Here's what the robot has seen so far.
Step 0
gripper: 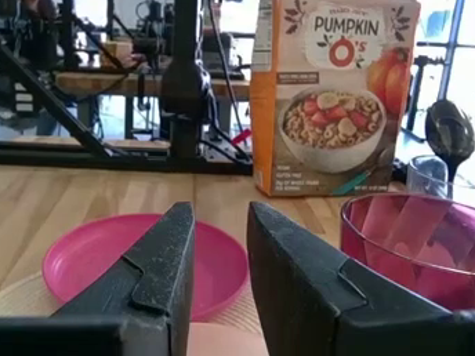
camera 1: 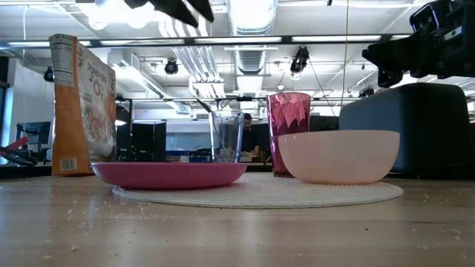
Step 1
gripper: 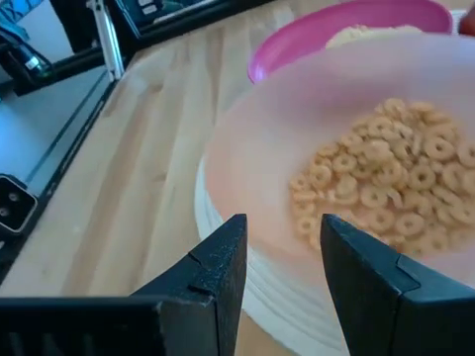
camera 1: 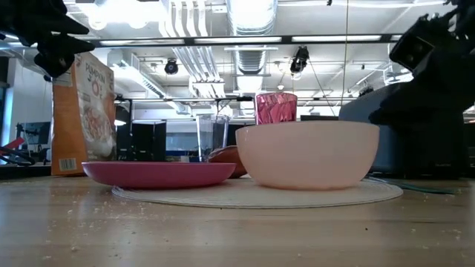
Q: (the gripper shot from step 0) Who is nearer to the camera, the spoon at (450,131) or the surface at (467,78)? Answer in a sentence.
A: Comparing the spoon at (450,131) and the surface at (467,78), the smaller distance from the camera belongs to the spoon at (450,131).
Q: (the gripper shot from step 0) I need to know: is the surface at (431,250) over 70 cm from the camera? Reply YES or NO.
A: NO
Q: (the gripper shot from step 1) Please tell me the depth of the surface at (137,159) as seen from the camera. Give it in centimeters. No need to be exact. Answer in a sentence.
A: The camera is separated from the surface at (137,159) by 37 cm.
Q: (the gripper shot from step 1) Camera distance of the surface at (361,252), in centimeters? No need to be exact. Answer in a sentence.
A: The range from the camera to the surface at (361,252) is 8 cm.
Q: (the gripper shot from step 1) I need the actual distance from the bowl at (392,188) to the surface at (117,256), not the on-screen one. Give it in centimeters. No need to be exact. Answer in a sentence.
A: The distance of the bowl at (392,188) from the surface at (117,256) is about 22 cm.
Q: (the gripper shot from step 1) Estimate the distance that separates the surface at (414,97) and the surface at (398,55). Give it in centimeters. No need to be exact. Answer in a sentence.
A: Measured in 3D, the distance from the surface at (414,97) to the surface at (398,55) is 3 cm.
